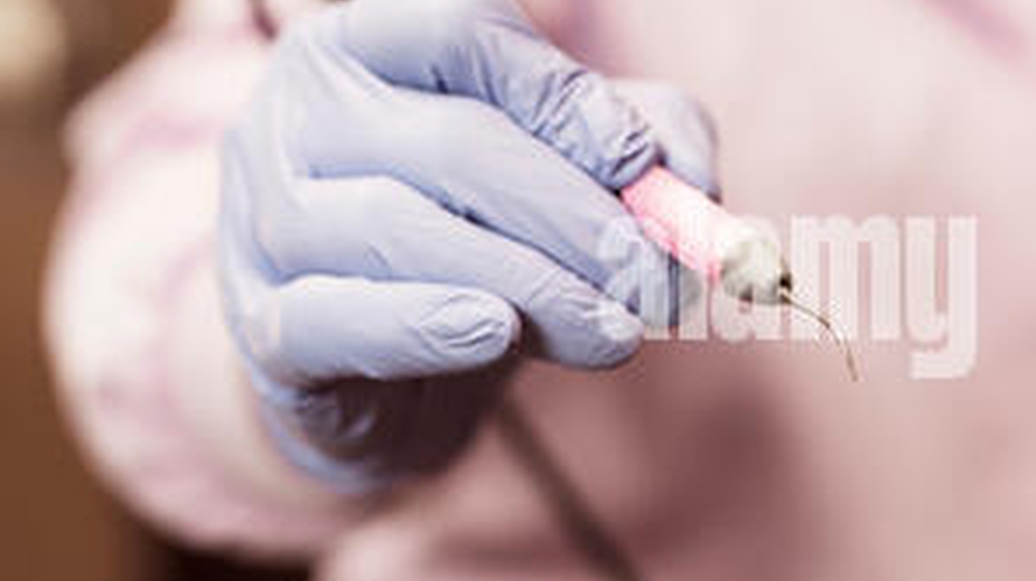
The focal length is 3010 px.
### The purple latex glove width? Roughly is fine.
10 cm.

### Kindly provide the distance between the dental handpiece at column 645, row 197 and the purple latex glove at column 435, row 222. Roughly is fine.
5 cm.

